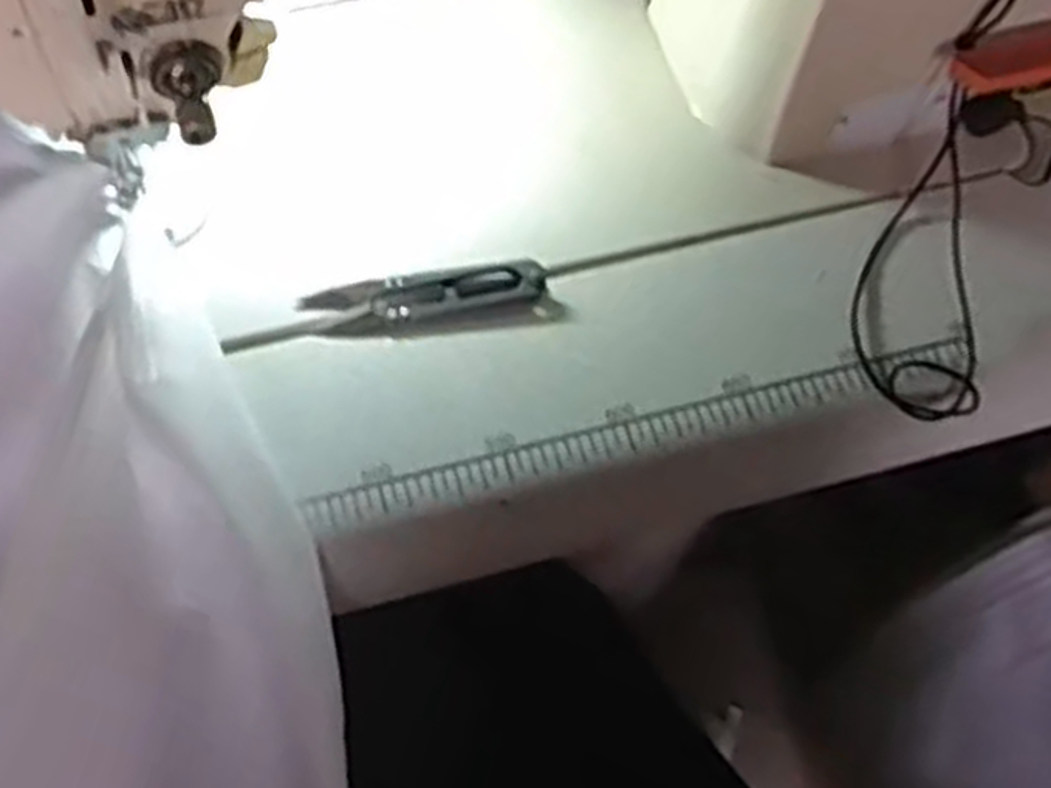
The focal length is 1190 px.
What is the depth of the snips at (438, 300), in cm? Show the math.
Edge pixels: (299, 311), (548, 276)
Physical size: about 10.6 cm
Size in pixels = sqrt((548 - 299)^2 + (311 - 276)^2) = 251 px
Depth = focal length * physical size / size in pixels = 1190 * 10.6 / 251 = 50.3 cm
